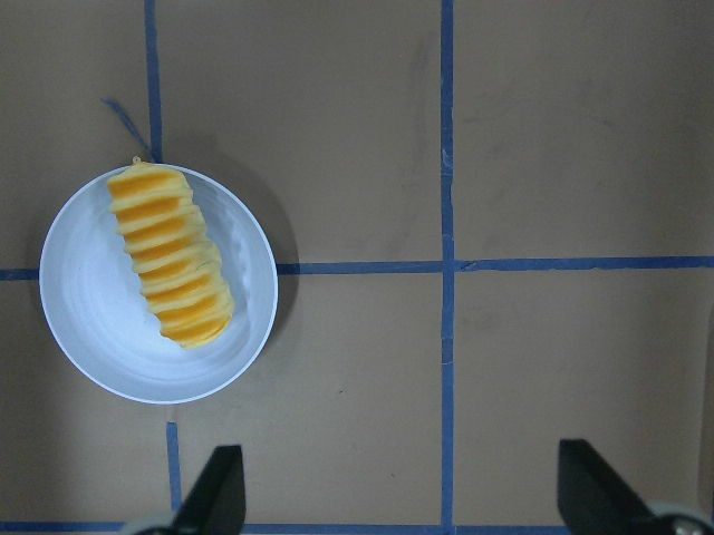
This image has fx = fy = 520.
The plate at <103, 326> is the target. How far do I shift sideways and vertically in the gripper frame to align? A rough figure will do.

237 mm left, 26 mm down

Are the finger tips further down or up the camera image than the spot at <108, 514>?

up

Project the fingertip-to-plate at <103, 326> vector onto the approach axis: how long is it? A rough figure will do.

292 mm

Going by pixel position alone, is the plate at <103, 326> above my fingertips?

yes

